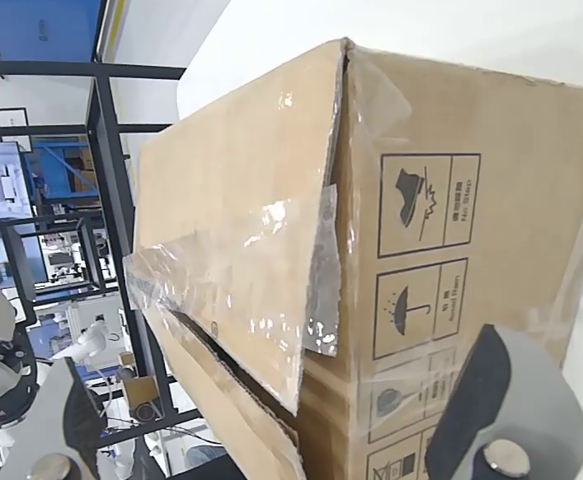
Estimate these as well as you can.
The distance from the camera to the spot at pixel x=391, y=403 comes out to 15.1 cm.
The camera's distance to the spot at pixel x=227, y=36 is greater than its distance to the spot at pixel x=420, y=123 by 42.8 cm.
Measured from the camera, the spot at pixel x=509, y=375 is 8.1 cm away.
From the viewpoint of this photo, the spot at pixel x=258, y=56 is 50.0 cm away.
